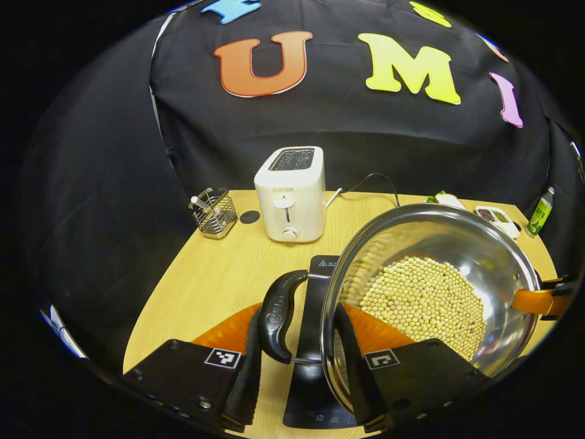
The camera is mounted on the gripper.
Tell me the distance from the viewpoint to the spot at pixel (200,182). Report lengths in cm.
65.6 centimetres
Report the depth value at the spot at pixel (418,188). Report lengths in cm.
55.4 centimetres
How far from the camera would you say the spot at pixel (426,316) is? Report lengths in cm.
13.7 centimetres
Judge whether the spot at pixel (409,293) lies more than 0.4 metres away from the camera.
no
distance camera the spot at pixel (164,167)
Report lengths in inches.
21.5 inches
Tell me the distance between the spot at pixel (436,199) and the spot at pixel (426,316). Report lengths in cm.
39.4 centimetres
